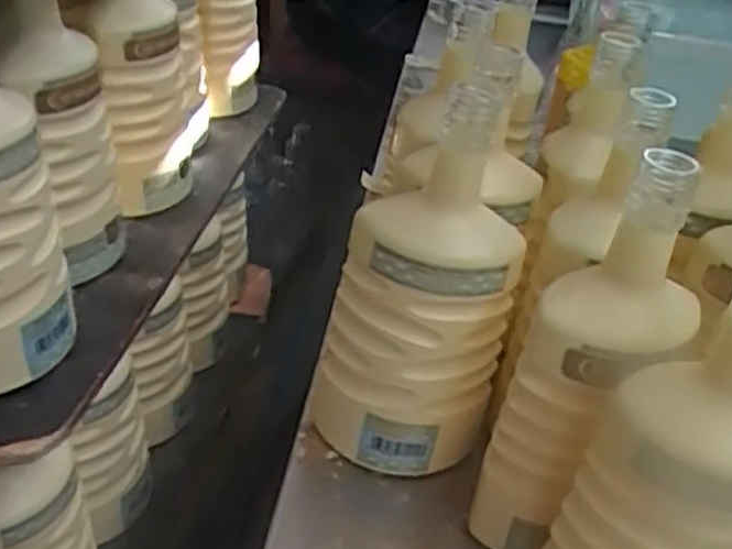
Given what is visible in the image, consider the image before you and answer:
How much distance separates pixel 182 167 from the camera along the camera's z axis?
0.696 metres

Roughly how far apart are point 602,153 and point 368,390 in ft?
0.707

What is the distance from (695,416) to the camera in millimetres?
355

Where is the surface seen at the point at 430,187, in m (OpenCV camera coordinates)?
(0.036, -0.048, 0.441)

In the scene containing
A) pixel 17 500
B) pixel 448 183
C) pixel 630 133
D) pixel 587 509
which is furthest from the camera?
pixel 17 500

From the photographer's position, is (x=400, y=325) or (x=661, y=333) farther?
(x=400, y=325)

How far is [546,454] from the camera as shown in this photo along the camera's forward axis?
44.6 cm

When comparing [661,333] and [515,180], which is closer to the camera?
[661,333]

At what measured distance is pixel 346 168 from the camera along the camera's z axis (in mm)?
1464

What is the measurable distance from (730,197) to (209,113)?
1.605 ft

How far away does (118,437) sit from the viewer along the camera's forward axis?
0.704 m

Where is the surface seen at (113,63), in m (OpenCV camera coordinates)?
(-0.184, -0.155, 0.599)

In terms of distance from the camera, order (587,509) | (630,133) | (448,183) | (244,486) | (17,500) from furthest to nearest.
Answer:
(244,486) > (17,500) > (630,133) > (448,183) > (587,509)

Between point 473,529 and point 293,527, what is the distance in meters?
0.109

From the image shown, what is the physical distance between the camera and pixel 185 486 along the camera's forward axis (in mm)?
866

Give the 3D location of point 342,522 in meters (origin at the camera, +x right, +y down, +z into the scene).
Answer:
(-0.014, 0.150, 0.503)

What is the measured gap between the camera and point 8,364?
50.8 centimetres

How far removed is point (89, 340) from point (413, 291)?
0.249 meters

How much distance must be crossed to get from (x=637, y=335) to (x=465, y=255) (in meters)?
0.099

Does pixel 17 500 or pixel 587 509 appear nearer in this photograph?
pixel 587 509

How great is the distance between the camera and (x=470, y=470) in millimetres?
543

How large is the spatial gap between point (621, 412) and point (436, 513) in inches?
7.37

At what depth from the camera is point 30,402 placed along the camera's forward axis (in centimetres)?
52.1
